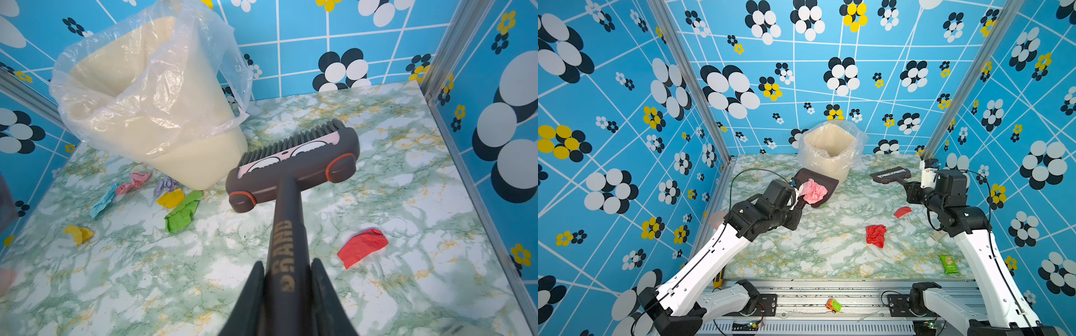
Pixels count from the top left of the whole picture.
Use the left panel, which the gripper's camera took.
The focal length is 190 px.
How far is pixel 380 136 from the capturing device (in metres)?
0.453

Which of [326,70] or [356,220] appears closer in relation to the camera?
[356,220]

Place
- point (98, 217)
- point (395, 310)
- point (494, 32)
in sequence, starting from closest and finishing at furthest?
1. point (395, 310)
2. point (494, 32)
3. point (98, 217)

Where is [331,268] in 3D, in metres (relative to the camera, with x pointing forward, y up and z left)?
(0.340, -0.181, -0.085)

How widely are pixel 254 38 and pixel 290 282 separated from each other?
1.663 ft

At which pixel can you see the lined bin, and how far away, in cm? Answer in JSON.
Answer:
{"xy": [162, 125], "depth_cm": 26.8}

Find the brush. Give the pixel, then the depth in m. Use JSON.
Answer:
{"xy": [291, 171], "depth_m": 0.164}

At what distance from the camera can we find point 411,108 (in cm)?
47.7

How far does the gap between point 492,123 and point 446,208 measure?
182mm

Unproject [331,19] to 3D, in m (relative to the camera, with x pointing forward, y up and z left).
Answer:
(0.418, 0.297, -0.104)

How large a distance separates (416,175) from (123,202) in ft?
2.355

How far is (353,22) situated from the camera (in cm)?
42.1

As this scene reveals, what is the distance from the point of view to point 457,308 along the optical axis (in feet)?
0.932

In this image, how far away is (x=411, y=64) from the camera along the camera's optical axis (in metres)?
0.485

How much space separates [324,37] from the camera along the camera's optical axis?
1.472ft

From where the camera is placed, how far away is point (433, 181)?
380 mm

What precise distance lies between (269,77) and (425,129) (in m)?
0.416

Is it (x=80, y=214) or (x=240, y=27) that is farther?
(x=80, y=214)

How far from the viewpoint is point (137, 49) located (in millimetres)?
357

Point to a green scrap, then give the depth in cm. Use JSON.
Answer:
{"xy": [183, 216], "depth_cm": 43.6}
